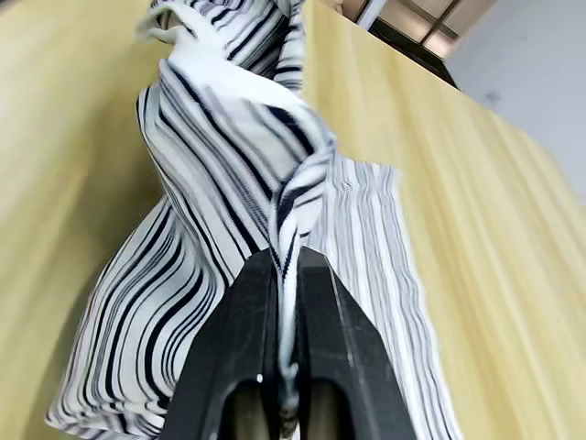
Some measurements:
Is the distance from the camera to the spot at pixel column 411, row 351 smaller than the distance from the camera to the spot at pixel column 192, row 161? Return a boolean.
false

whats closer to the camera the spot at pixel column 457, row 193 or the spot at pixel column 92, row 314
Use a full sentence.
Of the spot at pixel column 457, row 193 and the spot at pixel column 92, row 314, the camera is closer to the spot at pixel column 92, row 314.

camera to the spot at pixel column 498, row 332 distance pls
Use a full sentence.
The camera is separated from the spot at pixel column 498, row 332 by 31.5 cm.

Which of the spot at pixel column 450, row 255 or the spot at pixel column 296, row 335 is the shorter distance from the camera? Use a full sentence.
Between the spot at pixel column 450, row 255 and the spot at pixel column 296, row 335, the one closer to the camera is the spot at pixel column 296, row 335.

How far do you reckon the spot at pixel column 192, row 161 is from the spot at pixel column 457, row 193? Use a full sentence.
The real-world distance between the spot at pixel column 192, row 161 and the spot at pixel column 457, row 193 is approximately 42.9 cm.

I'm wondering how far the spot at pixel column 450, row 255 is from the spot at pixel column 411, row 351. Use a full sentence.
The vector from the spot at pixel column 411, row 351 to the spot at pixel column 450, row 255 has a length of 15.7 cm.

